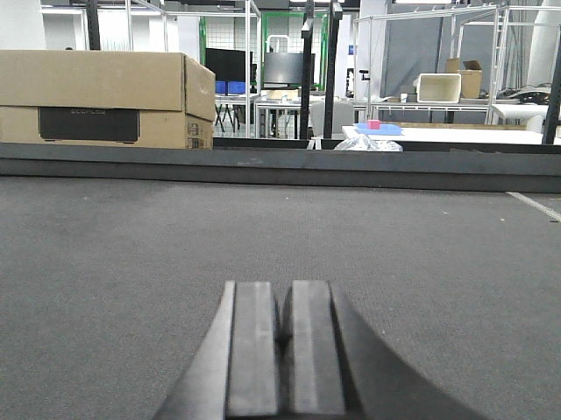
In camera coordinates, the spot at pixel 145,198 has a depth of 0.854 metres.
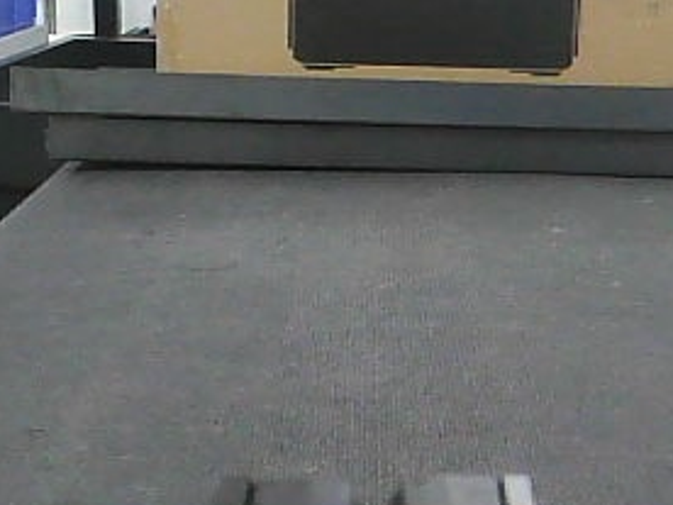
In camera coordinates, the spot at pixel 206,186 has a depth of 0.935 metres.
